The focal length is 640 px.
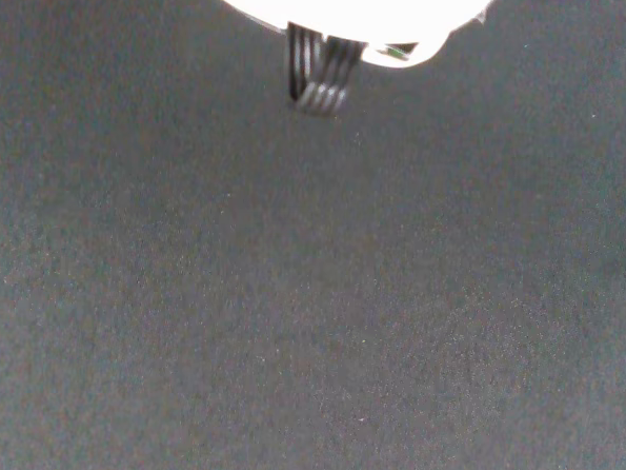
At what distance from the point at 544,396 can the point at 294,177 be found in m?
0.127

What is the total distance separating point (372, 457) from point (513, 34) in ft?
0.544

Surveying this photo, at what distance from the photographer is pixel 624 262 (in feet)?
0.790

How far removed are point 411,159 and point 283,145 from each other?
4.7cm

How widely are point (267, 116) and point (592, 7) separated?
0.398 feet

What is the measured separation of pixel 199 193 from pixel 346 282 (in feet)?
0.210

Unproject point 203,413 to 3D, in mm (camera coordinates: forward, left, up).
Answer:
(246, 42, -68)

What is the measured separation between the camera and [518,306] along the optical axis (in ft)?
0.795

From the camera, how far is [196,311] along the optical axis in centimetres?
24.2

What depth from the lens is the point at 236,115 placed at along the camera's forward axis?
234 millimetres

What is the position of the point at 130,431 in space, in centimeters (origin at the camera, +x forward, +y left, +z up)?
(24.7, 7.0, -7.5)

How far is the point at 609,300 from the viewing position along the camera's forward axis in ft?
0.795

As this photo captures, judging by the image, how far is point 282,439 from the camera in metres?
0.248

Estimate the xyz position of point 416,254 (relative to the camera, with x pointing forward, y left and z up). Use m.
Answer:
(0.240, -0.039, -0.007)

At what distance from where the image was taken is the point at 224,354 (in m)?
0.244

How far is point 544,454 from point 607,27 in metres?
0.160

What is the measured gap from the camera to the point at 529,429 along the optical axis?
0.248 m

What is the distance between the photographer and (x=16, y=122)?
234 mm
